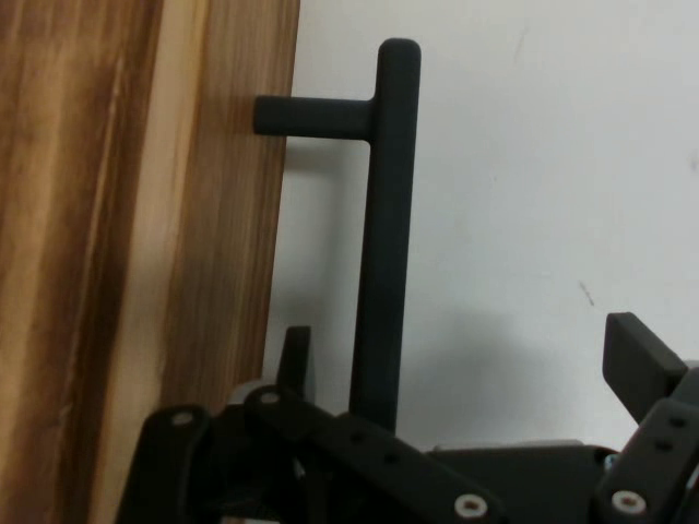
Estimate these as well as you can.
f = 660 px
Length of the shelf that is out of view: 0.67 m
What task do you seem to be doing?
Reaching to grasp a handle
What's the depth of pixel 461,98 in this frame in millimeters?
279 mm
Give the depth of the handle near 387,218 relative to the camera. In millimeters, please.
203 mm
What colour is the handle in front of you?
The handle is black.
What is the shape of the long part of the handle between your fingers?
A straight, rounded bar
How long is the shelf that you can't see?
The shelf is 0.67 m long.
